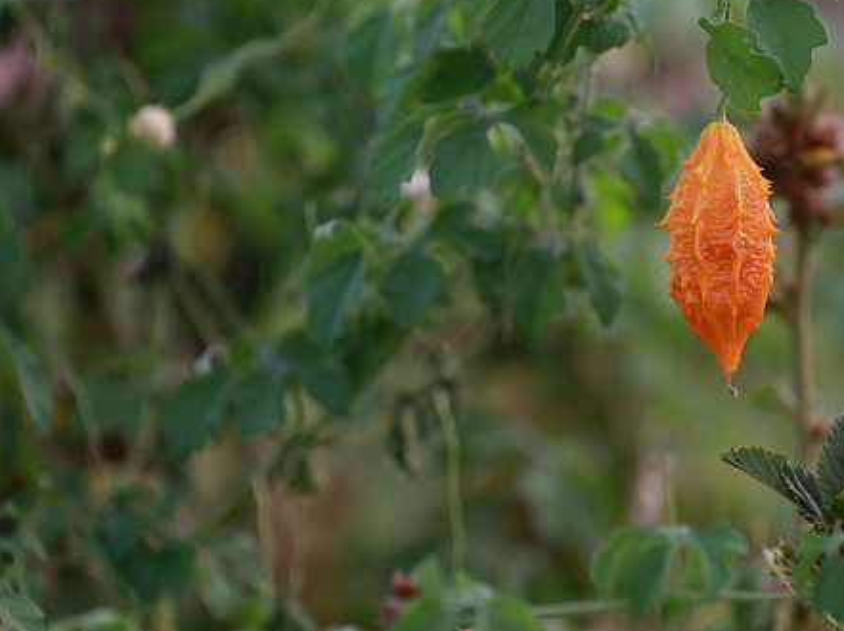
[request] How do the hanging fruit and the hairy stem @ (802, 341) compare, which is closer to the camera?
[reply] Of the hanging fruit and the hairy stem @ (802, 341), the one in front from the camera's view is the hanging fruit.
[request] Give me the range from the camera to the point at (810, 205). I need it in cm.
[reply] The picture puts the point at (810, 205) at a depth of 72.4 centimeters.
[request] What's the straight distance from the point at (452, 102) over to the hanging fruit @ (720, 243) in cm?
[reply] The vector from the point at (452, 102) to the hanging fruit @ (720, 243) has a length of 13.4 centimeters.
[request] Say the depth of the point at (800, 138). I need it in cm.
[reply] The point at (800, 138) has a depth from the camera of 72.6 centimeters.
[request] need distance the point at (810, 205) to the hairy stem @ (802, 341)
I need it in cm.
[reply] The point at (810, 205) and the hairy stem @ (802, 341) are 4.8 centimeters apart.
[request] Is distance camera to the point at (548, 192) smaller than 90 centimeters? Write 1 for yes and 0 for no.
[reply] 1
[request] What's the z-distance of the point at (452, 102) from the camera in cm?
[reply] Seen from the camera, the point at (452, 102) lies at a depth of 65.2 centimeters.
